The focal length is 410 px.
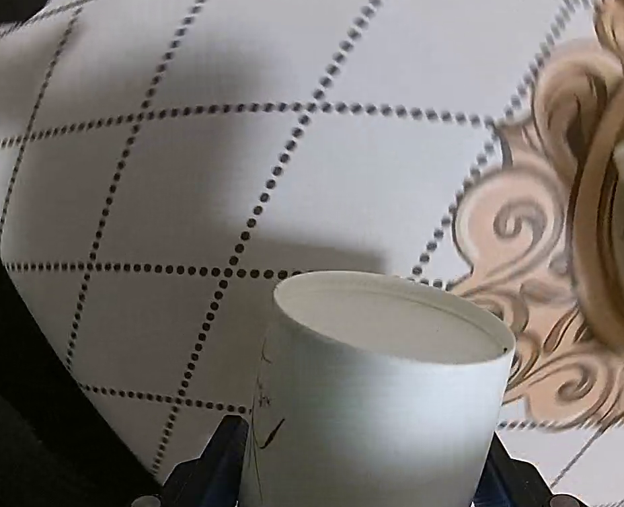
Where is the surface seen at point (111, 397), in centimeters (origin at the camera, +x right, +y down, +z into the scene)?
(-8.3, 5.5, 14.8)

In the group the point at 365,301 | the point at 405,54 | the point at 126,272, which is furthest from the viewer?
the point at 126,272

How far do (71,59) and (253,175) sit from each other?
0.281ft

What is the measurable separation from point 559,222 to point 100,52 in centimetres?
15.9

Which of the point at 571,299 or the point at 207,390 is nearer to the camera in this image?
the point at 571,299

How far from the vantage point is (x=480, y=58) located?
10.3cm

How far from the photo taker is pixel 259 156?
11.9 cm

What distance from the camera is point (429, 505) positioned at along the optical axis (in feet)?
0.214

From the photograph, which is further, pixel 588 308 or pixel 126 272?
pixel 126 272

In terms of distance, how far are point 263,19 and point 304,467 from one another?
0.117 m

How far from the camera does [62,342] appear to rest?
0.146m

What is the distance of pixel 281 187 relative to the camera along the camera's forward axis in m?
0.120

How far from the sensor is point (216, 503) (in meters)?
0.077

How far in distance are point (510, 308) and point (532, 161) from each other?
0.150ft

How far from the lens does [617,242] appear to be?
107 mm

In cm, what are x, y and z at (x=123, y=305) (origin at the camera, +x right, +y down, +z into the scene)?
(-6.8, 1.6, 13.7)

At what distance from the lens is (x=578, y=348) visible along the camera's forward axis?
116mm

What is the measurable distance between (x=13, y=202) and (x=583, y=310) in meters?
0.215

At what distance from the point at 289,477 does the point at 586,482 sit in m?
0.143

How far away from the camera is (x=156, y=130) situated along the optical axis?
0.399 feet

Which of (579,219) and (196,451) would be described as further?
(196,451)

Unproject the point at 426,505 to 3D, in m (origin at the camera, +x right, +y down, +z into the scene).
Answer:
(0.021, 0.047, 0.065)

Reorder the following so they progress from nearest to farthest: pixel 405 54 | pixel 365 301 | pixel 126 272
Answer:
pixel 365 301
pixel 405 54
pixel 126 272
